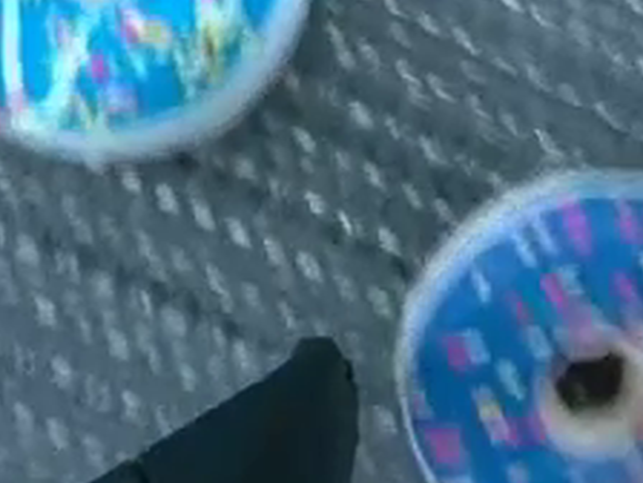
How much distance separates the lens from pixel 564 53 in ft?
0.386

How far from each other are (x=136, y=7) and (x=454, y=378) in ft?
0.181

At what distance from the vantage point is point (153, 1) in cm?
11.0

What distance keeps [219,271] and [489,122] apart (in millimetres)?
41

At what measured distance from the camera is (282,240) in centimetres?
12.7

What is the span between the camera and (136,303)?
0.132 meters

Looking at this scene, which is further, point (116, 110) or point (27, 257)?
point (27, 257)

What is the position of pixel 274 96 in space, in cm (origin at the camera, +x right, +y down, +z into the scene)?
(-0.6, -1.9, 12.5)

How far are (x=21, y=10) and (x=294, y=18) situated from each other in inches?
1.16

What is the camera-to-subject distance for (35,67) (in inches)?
4.41

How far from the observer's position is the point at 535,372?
0.354 feet

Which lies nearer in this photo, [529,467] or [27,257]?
[529,467]

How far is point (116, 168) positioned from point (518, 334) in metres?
0.058

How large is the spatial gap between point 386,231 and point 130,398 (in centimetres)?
4.1

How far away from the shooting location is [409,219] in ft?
0.407

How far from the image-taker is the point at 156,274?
0.131 m

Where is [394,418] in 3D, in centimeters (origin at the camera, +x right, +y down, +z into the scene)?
(1.0, 2.4, 12.7)

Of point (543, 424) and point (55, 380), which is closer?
point (543, 424)

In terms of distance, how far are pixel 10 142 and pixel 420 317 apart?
60mm

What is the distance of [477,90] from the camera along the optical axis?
0.395ft

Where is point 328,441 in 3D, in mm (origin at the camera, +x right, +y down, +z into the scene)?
(1, 20, 95)
